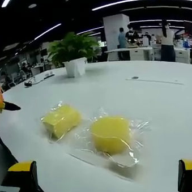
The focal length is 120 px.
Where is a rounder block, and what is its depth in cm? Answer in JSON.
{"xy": [110, 134], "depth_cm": 21.5}
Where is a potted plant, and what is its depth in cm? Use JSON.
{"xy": [75, 53], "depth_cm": 71.4}
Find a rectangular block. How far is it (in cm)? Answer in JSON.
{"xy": [61, 119], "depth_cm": 28.9}
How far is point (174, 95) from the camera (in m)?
0.380
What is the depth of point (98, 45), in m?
0.806
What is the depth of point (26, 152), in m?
0.241
